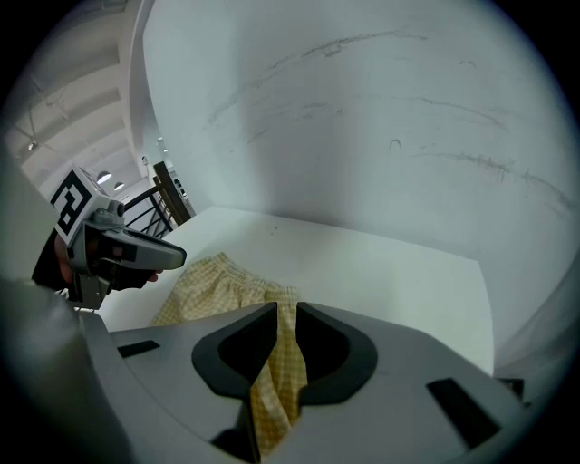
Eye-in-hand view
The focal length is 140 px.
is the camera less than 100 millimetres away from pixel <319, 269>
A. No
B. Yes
A. No

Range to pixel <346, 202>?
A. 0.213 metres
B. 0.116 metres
A. 0.213 metres

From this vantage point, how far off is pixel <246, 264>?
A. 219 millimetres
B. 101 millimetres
A. 219 millimetres

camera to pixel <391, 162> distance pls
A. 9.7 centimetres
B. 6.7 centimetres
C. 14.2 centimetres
C. 14.2 centimetres

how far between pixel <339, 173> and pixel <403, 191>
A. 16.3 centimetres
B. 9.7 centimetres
B. 9.7 centimetres

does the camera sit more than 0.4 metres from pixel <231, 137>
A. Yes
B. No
B. No

